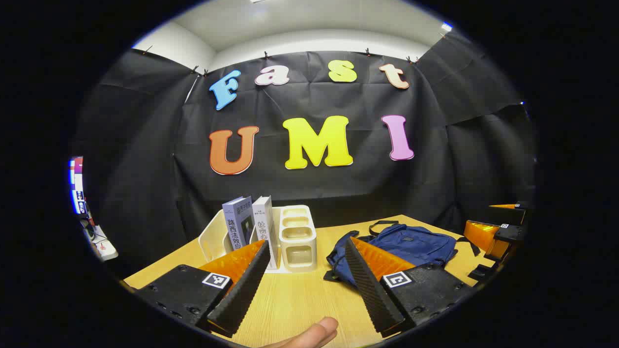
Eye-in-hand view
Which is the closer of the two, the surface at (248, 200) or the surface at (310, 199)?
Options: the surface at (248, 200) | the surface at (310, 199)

the surface at (248, 200)

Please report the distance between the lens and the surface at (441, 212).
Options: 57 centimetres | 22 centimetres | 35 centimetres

57 centimetres

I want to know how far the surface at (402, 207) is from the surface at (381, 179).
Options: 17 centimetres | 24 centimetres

24 centimetres

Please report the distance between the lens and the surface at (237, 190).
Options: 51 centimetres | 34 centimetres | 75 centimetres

75 centimetres

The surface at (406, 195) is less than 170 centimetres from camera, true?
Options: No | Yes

Yes

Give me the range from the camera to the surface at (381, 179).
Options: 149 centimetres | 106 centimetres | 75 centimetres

75 centimetres

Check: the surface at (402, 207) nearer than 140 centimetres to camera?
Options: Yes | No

Yes

